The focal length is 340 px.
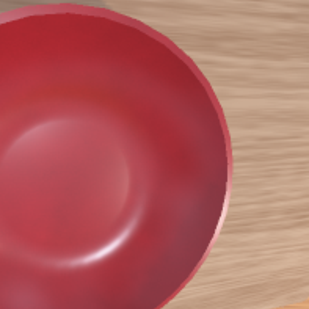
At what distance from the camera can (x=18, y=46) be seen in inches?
5.24

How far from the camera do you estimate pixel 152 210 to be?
0.632 feet

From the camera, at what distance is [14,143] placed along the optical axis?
0.157 metres

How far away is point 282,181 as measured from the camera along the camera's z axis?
9.40 inches

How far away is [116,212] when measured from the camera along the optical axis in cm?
18.8

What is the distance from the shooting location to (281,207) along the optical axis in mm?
245

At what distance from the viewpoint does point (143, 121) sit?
177 mm

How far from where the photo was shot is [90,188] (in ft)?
0.584
